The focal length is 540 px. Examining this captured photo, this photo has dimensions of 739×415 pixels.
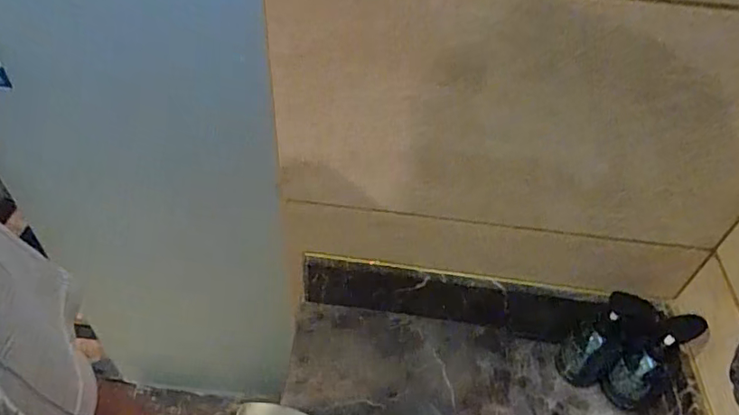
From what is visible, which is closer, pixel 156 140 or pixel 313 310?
pixel 156 140

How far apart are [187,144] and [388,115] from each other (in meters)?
0.252

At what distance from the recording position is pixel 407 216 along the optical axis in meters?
0.687

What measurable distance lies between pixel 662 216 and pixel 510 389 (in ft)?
1.008

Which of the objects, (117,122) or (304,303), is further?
(304,303)

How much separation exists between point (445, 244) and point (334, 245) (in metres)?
0.150

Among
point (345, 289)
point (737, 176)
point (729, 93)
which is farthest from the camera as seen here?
point (345, 289)

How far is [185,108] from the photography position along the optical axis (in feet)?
2.027

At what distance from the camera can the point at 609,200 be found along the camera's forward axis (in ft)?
2.162

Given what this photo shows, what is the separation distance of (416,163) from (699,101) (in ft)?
1.019

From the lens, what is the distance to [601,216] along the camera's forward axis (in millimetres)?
677

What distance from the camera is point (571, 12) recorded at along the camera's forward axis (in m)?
0.498

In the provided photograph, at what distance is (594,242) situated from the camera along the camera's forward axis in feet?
2.307

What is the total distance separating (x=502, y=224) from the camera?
2.256 ft

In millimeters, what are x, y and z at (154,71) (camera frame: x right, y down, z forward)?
(-243, -153, 611)

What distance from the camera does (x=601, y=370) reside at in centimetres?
74.7

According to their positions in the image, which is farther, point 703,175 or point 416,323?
point 416,323

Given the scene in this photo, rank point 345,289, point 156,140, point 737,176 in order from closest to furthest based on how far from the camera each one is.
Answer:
1. point 737,176
2. point 156,140
3. point 345,289

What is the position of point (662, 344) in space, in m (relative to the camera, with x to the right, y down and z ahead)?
(0.374, 0.175, 0.691)

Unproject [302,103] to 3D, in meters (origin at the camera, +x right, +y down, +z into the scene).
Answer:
(-0.081, -0.125, 0.649)

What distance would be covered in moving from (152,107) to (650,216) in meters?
0.622

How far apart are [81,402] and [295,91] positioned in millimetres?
406

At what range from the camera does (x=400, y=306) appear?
804mm
